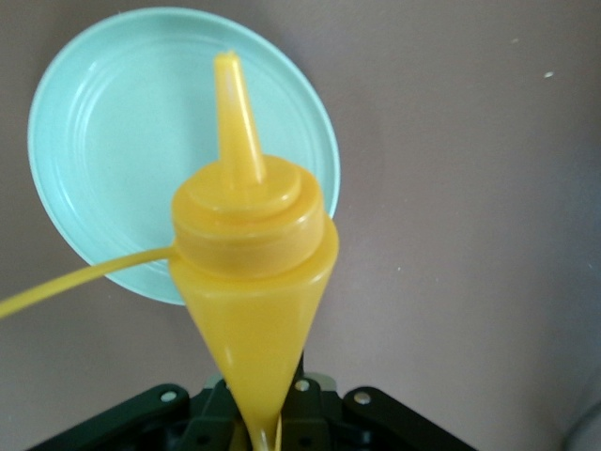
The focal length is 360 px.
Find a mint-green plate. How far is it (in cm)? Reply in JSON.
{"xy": [124, 122], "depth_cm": 23.9}
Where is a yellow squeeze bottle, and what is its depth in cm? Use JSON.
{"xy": [251, 265], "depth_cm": 11.4}
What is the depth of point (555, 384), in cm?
38.8
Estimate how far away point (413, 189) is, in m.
0.282
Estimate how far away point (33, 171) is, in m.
0.231
